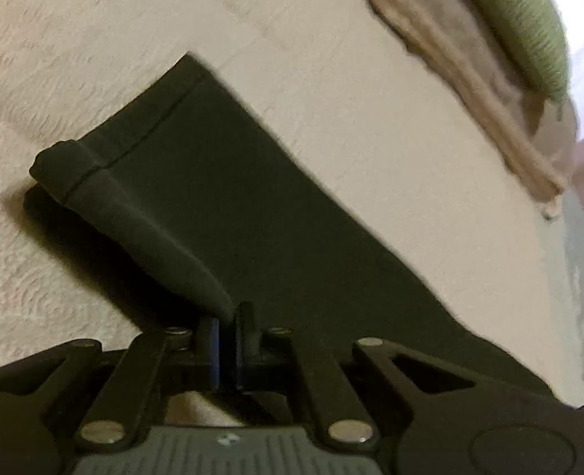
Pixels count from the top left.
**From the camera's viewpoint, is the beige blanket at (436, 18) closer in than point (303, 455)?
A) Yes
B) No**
B

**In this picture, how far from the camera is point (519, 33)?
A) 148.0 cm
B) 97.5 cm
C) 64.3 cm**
C

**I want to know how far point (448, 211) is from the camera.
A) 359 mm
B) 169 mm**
A

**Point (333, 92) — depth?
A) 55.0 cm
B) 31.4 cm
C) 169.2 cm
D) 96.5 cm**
B

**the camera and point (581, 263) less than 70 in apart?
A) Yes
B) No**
A

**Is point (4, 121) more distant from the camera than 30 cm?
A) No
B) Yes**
A

